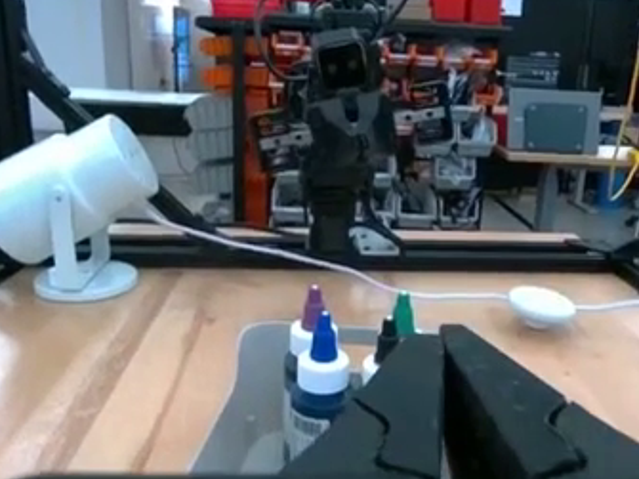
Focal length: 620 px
**Question:** What depth does the camera see the spot at pixel (4,411) at (meters)? Tell me briefly.
**Answer:** Looks like 0.46 m.

**Question:** What depth does the camera see the spot at pixel (414,33) at (meters)? Tell me briefly.
**Answer:** Looks like 2.16 m.

**Question:** What depth does the camera see the spot at pixel (180,16) at (meters)? Tell me briefly.
**Answer:** Looks like 4.80 m.

**Question:** What depth does the camera see the spot at pixel (344,56) at (meters)? Tell me briefly.
**Answer:** Looks like 0.56 m.

**Question:** What depth does the camera see the spot at pixel (550,170) at (meters)? Tell me briefly.
**Answer:** Looks like 2.42 m.

**Question:** What depth does the camera see the spot at pixel (267,208) at (meters)? Tell me briefly.
**Answer:** Looks like 2.57 m.

